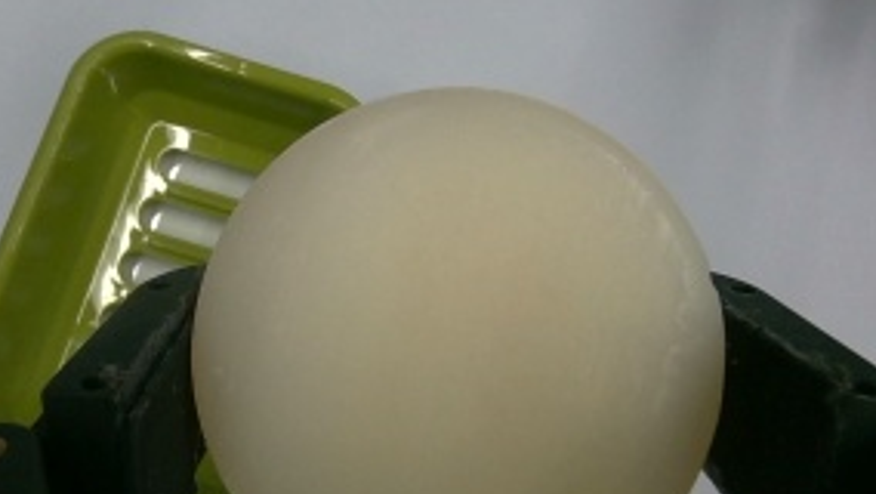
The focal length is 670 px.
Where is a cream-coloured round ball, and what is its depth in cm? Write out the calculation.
Position in the image: (458, 353)
Edges: (195, 356), (723, 356)
Span in the image = 723 − 195 = 528 px
Actual span ≈ 6.2 cm
Depth = focal length × actual span / span in the image = 670 × 6.2 / 528 = 7.9 cm
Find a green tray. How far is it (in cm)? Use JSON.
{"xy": [177, 118], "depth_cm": 21.4}
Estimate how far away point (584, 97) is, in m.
0.242
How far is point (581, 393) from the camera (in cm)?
7.4
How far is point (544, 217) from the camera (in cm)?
7.4
